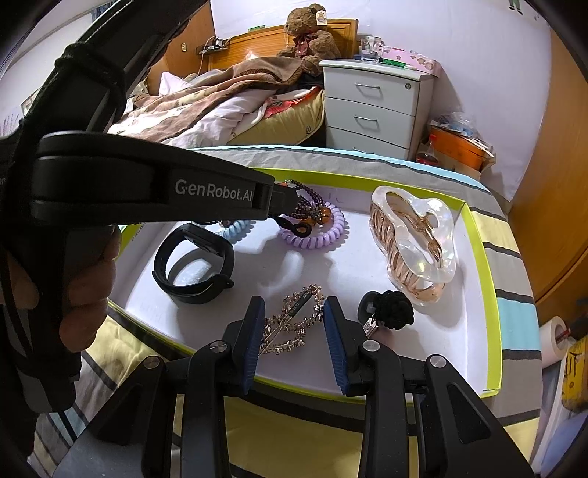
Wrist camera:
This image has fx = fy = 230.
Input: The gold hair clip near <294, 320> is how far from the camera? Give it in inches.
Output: Approx. 5.1 in.
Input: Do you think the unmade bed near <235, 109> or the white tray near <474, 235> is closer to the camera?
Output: The white tray.
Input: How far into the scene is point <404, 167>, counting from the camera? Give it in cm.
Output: Approx. 23.3 cm.
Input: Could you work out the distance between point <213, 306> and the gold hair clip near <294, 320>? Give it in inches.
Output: Approx. 2.2 in.
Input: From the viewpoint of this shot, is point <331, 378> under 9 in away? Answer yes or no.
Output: Yes.
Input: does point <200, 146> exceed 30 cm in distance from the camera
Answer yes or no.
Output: Yes.
